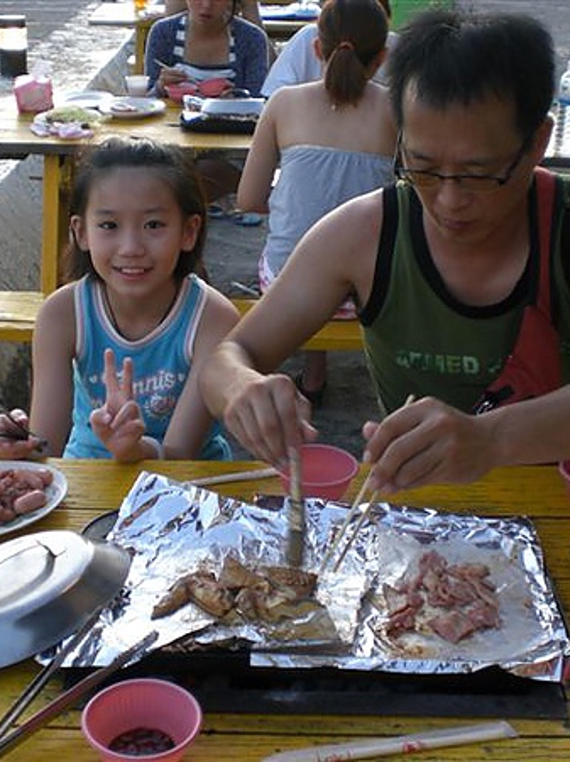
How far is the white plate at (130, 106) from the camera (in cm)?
496.5
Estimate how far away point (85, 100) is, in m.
5.078
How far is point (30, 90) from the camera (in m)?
4.855
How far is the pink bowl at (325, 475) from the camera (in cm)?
187.9
